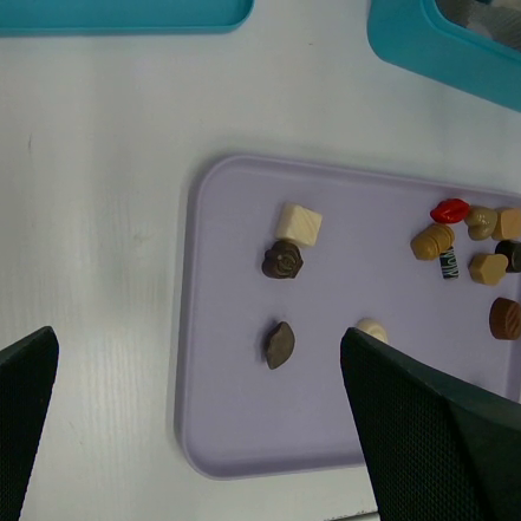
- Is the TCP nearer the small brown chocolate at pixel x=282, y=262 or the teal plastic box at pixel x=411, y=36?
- I'd say the small brown chocolate.
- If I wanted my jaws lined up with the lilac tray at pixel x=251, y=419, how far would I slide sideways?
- From here, 3.4 centimetres right.
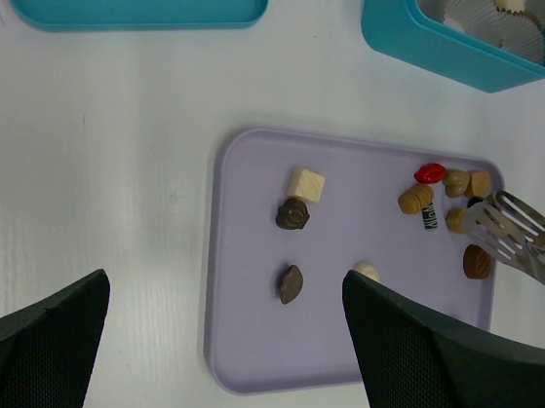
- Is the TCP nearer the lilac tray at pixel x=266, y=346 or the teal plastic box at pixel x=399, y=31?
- I'd say the lilac tray.
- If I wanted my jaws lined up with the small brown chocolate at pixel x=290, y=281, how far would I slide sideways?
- From here, 5.1 centimetres right.
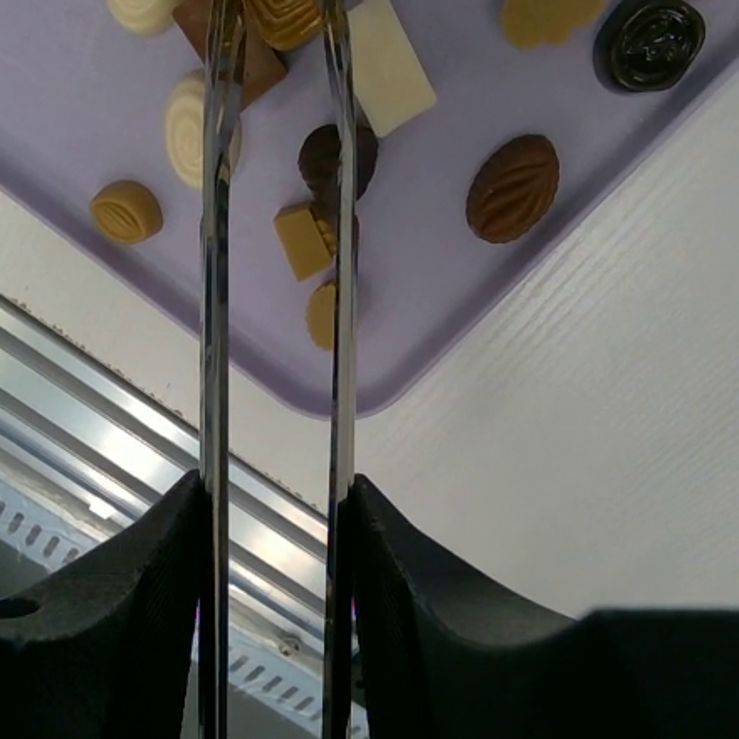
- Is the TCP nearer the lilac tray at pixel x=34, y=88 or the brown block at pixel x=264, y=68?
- I'd say the brown block.
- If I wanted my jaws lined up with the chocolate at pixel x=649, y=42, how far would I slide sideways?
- From here, 10.4 centimetres right.
